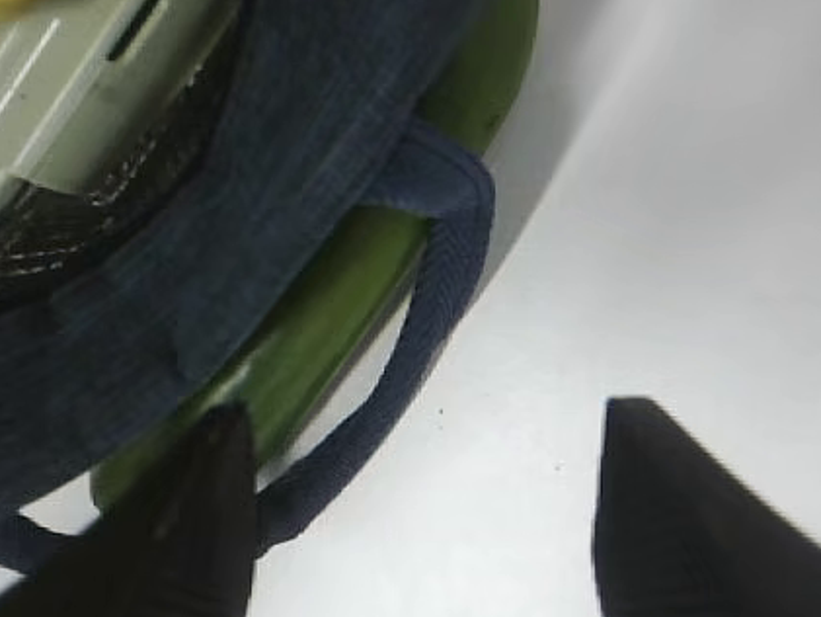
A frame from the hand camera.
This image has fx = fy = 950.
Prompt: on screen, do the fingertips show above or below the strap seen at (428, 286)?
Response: below

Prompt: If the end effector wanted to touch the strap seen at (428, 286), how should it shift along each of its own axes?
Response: right 0.004 m, down 0.032 m, forward 0.120 m

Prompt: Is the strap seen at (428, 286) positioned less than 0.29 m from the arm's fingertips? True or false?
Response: true

